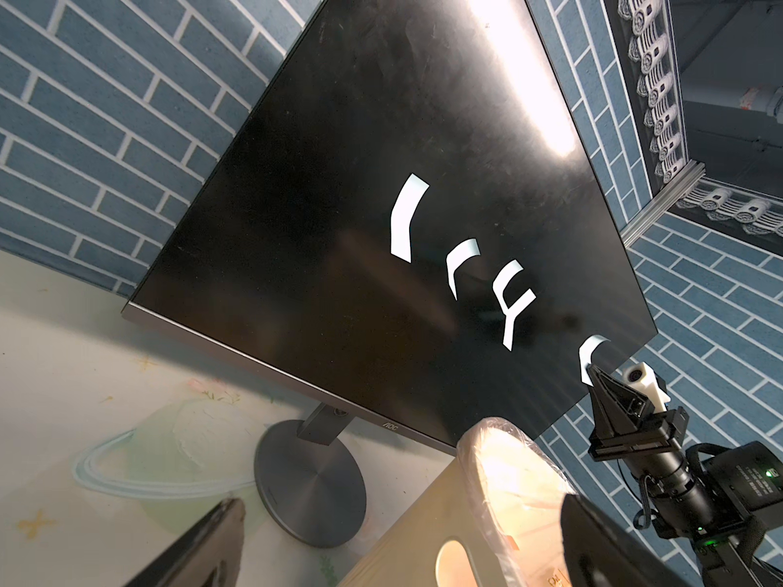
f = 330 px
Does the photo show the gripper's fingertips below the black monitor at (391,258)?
Yes.

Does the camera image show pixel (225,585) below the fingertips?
Yes.

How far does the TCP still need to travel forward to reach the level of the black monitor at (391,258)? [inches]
9.1 in.

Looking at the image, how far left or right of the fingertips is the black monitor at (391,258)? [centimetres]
Left 1.0 cm.

